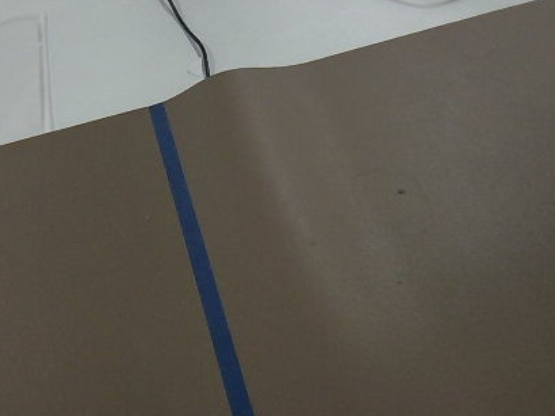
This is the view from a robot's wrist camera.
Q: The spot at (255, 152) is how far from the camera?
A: 38.2 centimeters
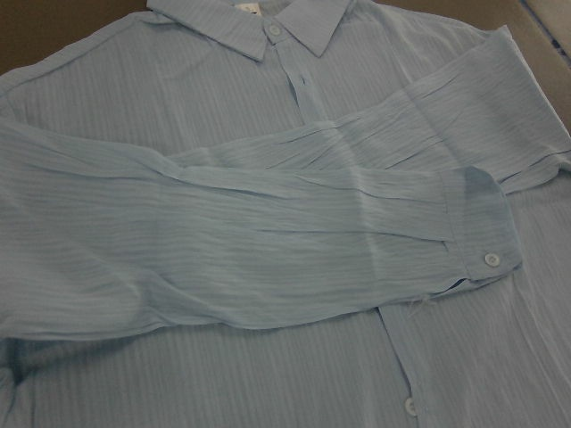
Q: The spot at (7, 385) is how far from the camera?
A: 25.3 centimeters
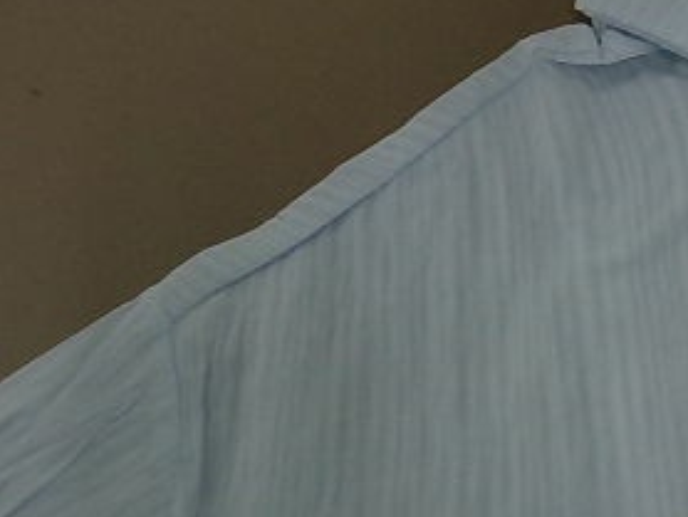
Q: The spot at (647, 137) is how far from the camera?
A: 32.2 centimeters
